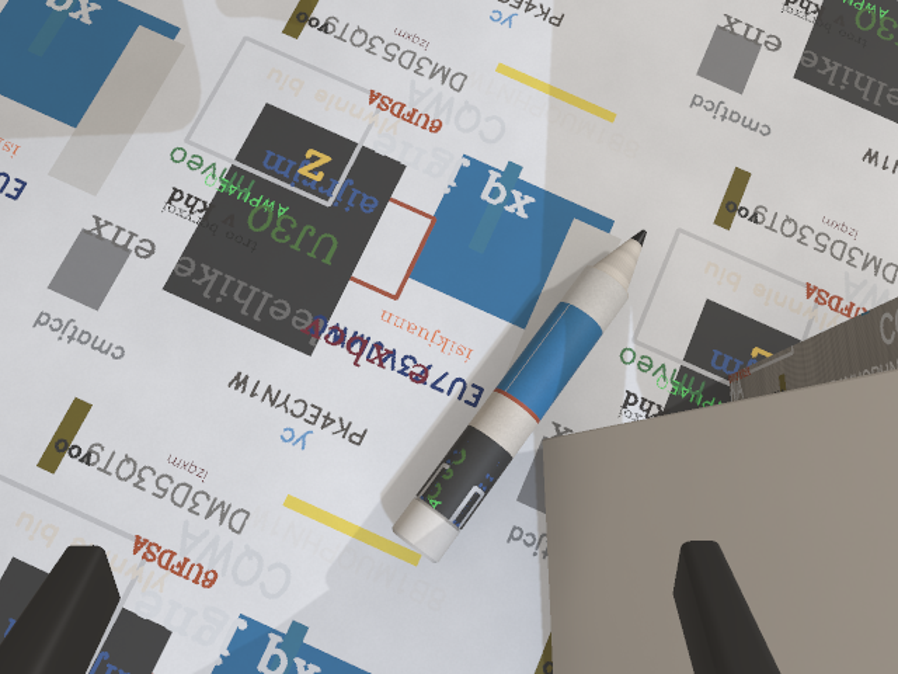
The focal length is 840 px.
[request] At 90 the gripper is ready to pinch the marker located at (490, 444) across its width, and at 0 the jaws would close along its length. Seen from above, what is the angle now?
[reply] Approx. 53°.
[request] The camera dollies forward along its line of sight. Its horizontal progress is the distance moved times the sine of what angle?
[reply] Approx. 12°.
